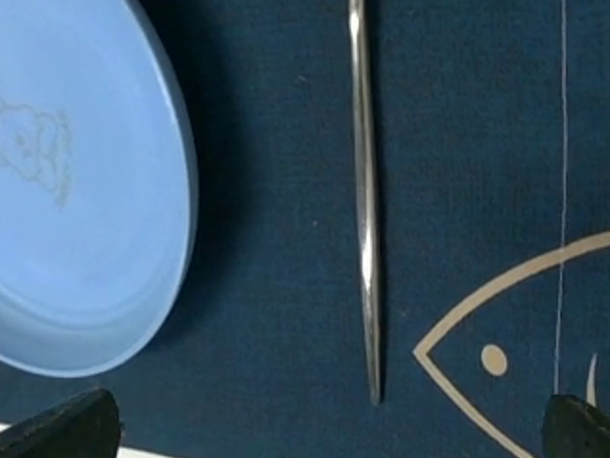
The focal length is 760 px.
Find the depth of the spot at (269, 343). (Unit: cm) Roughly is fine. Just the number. 31
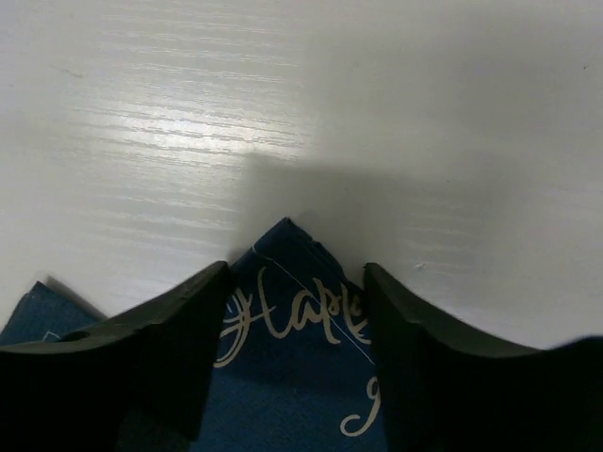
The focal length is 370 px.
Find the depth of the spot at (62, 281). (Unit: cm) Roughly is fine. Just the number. 16
